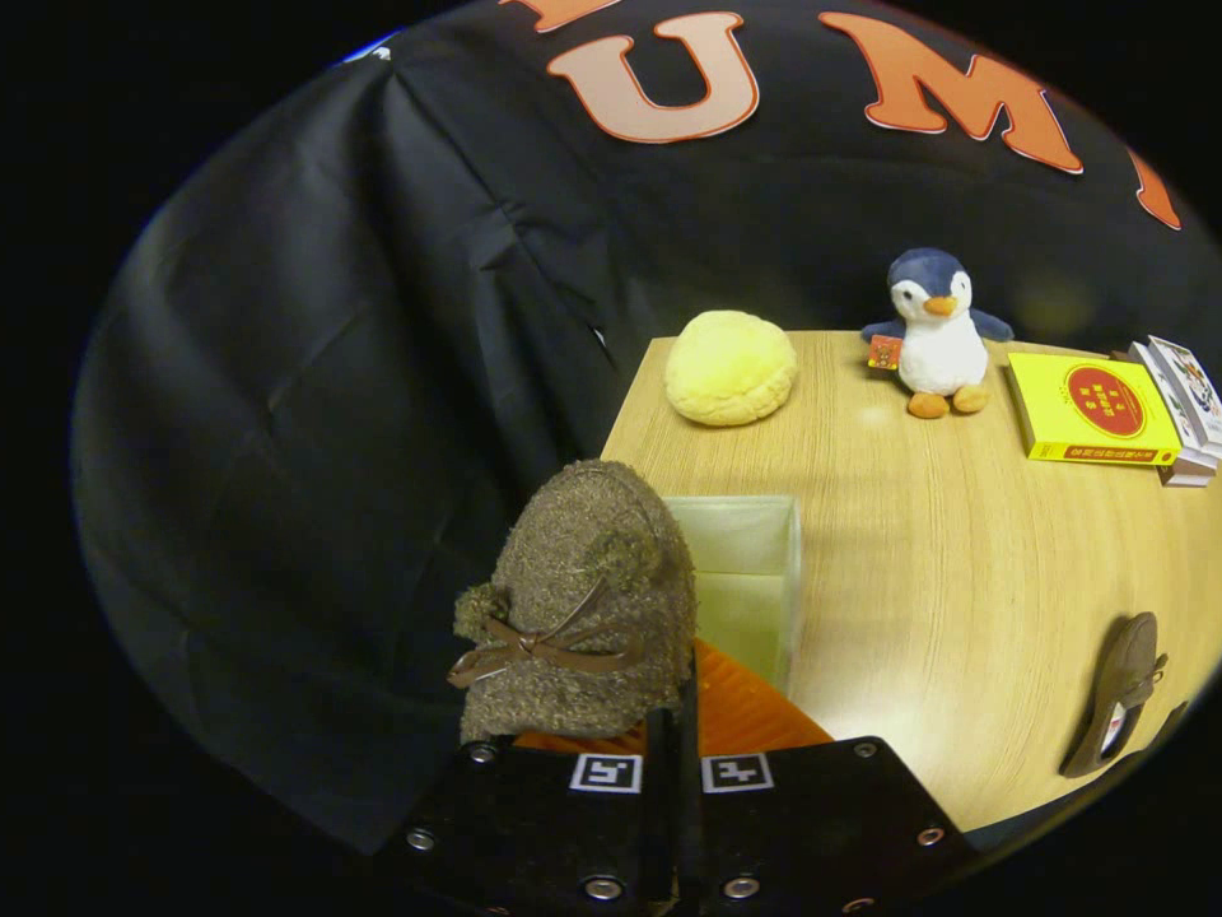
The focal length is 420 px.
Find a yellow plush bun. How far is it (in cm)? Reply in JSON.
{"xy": [730, 367], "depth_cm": 45.7}
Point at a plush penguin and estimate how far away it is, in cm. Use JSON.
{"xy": [937, 334], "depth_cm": 38.2}
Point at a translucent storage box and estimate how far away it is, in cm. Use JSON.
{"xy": [758, 561], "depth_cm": 35.4}
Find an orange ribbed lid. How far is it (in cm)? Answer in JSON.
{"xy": [754, 715], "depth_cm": 9.1}
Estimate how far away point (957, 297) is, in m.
0.33
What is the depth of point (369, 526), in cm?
48.7
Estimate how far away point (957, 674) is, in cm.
27.6
